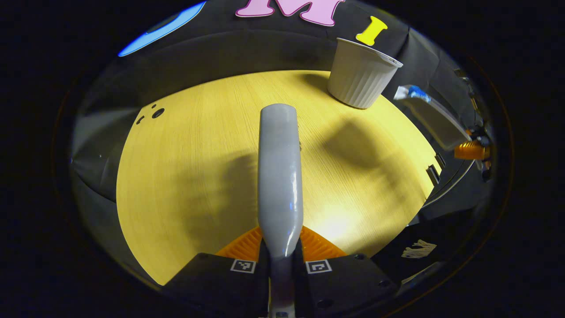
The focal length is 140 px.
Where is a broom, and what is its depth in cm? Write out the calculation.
Position in the image: (279, 176)
Edges: (258, 210), (303, 210)
Apparent size = 303 − 258 = 45 px
Physical size ≈ 3.6 cm
Distance from the camera = focal length × physical size ÷ apparent size = 140 × 3.6 ÷ 45 = 11.2 cm
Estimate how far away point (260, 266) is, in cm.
6.7
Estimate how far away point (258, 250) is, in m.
0.087
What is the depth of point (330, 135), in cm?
31.6
